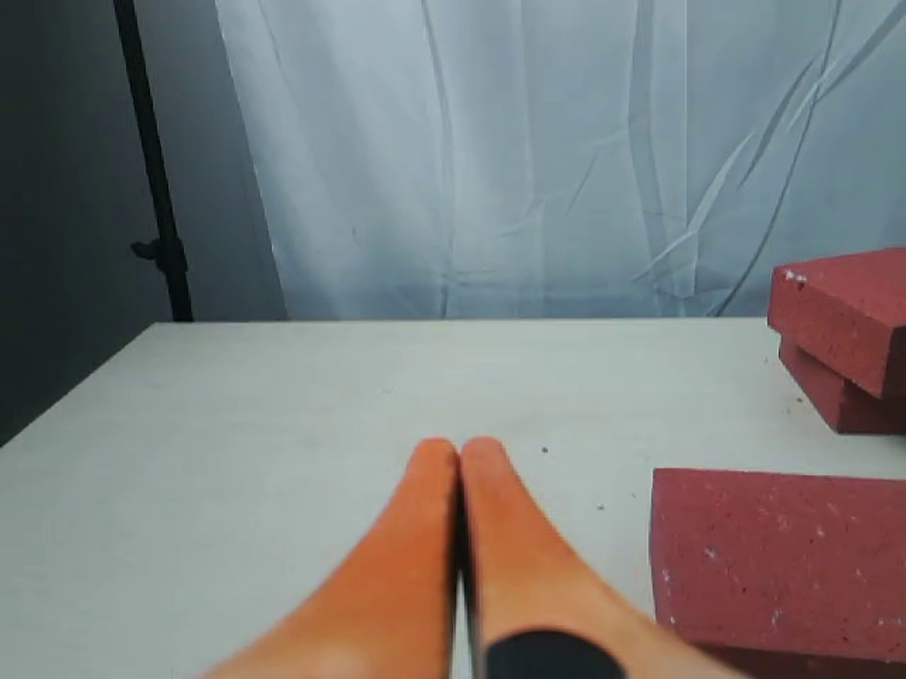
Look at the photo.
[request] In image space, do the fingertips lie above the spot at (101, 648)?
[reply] yes
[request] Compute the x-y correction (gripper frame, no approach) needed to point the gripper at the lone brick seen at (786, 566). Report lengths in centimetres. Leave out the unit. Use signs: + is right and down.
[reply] +15.0, +15.0
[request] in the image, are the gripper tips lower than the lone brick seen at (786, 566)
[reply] no
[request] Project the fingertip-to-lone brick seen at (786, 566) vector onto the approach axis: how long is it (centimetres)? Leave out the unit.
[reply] 15.7
